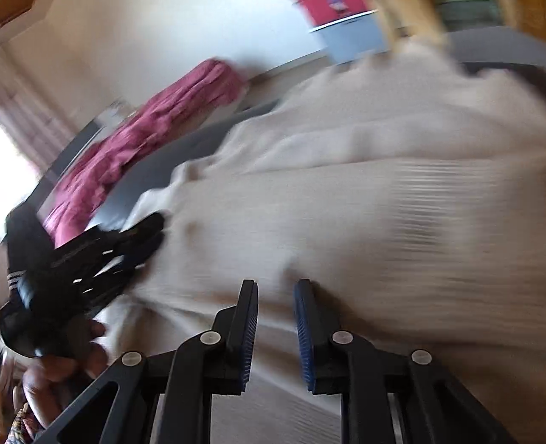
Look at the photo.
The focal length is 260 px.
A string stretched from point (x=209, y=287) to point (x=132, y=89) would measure 140.8in.
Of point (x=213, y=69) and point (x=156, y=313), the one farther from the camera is point (x=213, y=69).
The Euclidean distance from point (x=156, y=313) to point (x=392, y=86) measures 10.7in.
